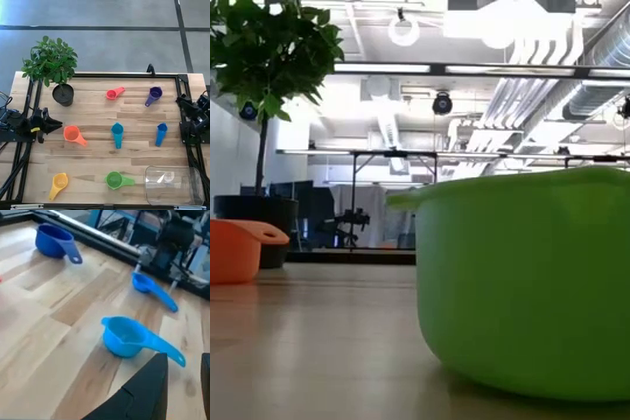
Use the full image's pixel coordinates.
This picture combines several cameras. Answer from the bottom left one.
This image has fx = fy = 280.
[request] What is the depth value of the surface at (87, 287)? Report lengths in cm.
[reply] 56.4
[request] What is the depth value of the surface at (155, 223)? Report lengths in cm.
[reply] 171.6
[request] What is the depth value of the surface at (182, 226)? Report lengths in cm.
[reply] 67.6
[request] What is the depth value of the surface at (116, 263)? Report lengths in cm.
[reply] 73.5
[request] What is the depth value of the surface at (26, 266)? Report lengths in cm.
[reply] 55.7
